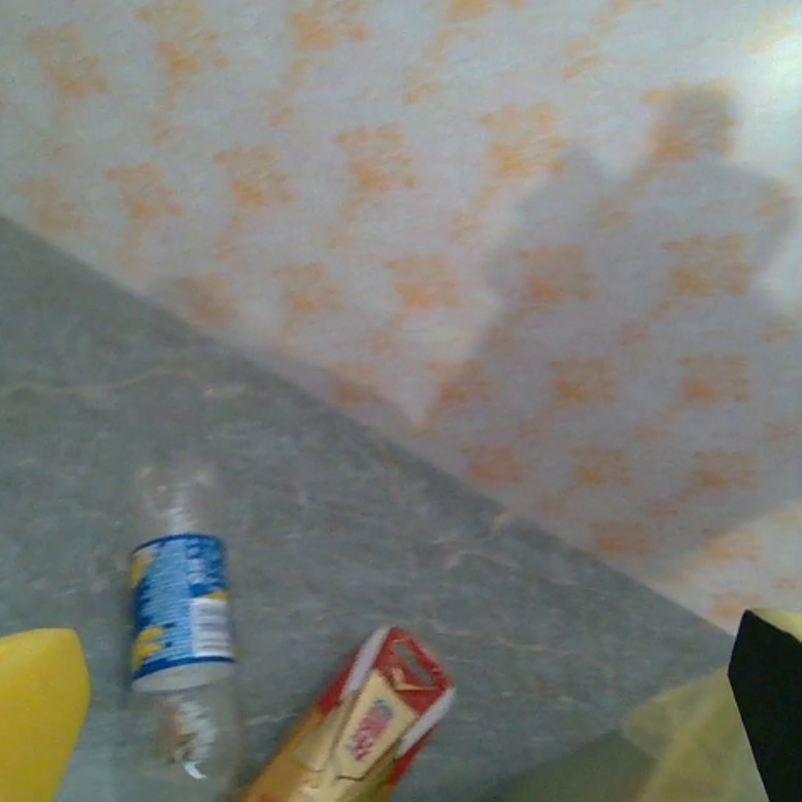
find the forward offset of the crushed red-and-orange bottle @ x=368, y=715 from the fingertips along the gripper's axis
~19.1 cm.
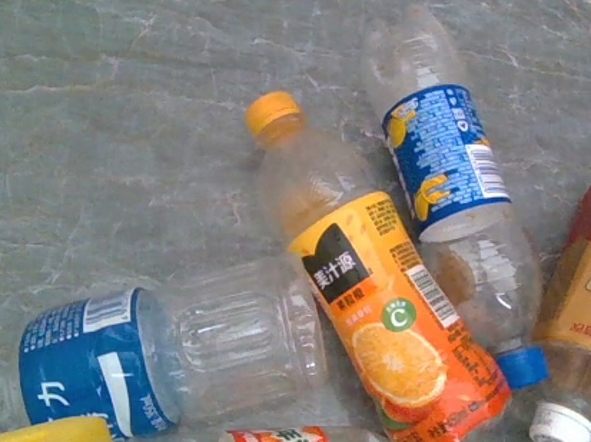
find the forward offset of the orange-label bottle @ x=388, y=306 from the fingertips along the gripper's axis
~15.5 cm.
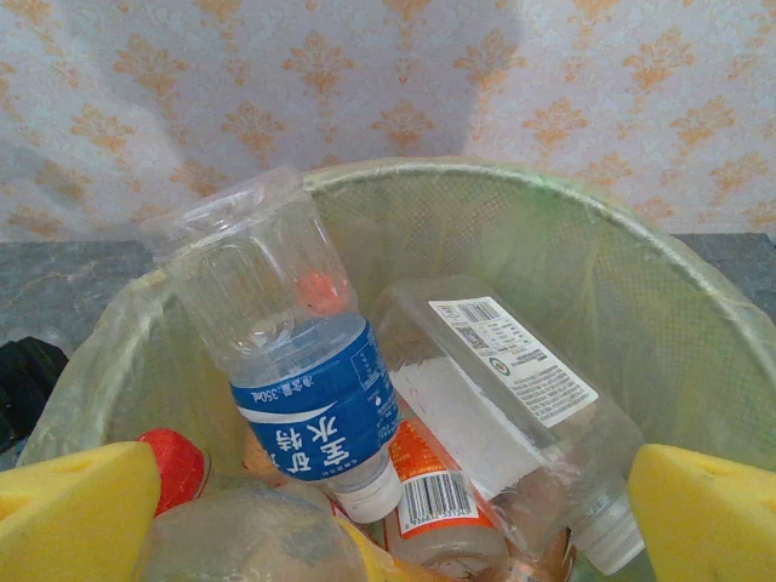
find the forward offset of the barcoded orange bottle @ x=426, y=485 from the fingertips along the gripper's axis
~9.4 cm.
